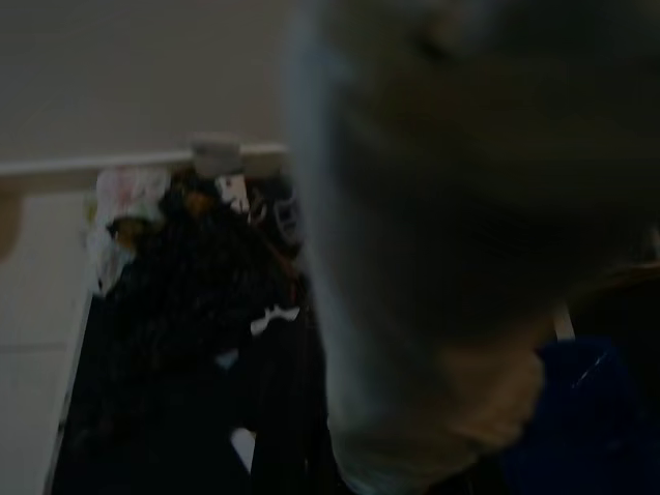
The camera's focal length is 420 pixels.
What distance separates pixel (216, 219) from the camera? Somewhere near 66.1 centimetres.
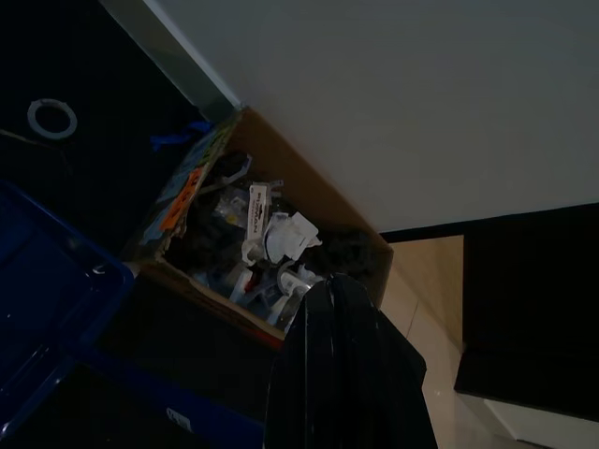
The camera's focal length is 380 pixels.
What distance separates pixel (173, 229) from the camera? Somewhere near 47.1 centimetres.
